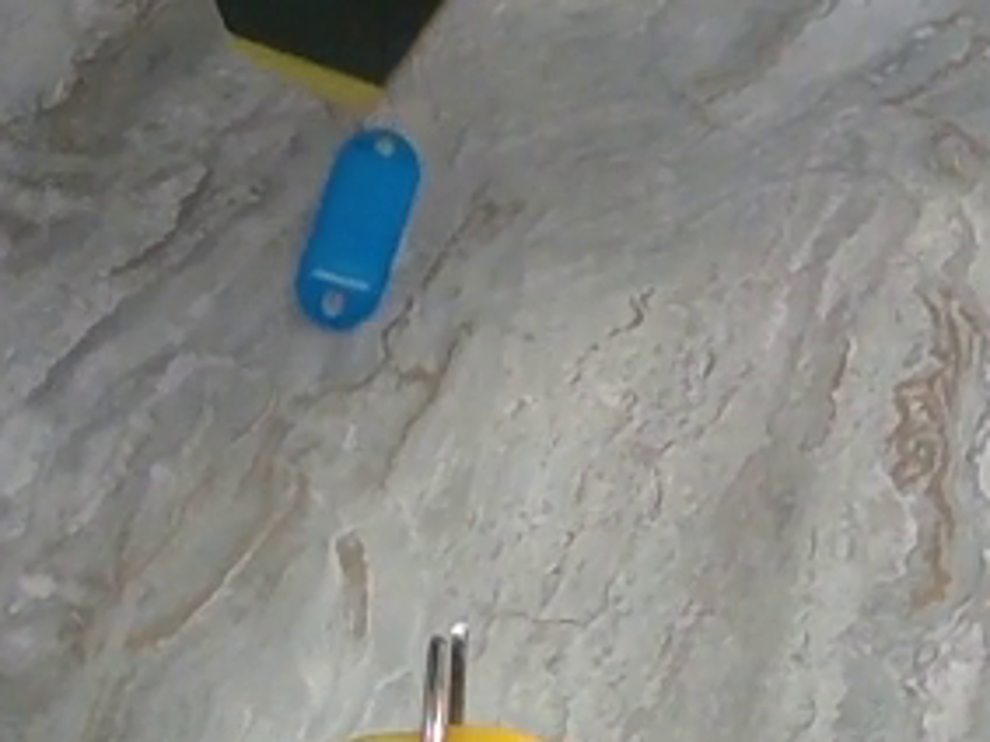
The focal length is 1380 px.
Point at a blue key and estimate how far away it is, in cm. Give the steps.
Position in the image: (372, 187)
Endpoints: (326, 327), (391, 131)
Apparent size = sqrt((391 - 326)^2 + (327 - 131)^2) = 206 px
Actual size: about 4.9 cm
Depth = focal length * actual size / apparent size = 1380 * 4.9 / 206 = 32.8 cm
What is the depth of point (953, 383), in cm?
29.2
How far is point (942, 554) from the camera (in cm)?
26.9
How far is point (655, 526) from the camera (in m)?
0.284
